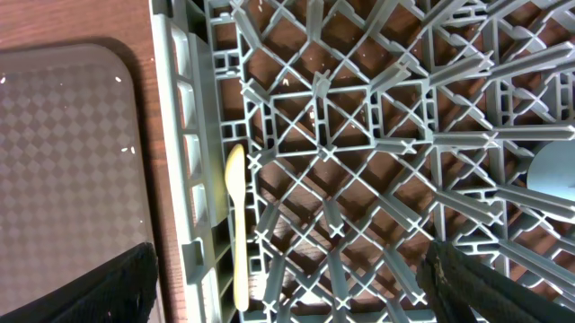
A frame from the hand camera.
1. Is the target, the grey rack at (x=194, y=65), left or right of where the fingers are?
From what I can see, left.
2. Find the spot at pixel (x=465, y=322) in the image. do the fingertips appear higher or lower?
The fingertips are higher in the image.
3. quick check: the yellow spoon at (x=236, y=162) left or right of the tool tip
Confirmed: left.
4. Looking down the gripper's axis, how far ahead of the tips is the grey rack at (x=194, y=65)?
Close to 17.5 centimetres.
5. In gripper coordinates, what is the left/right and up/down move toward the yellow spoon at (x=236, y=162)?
It's 4.4 centimetres left and 4.1 centimetres down.
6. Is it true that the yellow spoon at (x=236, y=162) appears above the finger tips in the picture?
Yes.
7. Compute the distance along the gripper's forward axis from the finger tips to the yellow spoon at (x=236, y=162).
16.7 centimetres in the pointing direction.
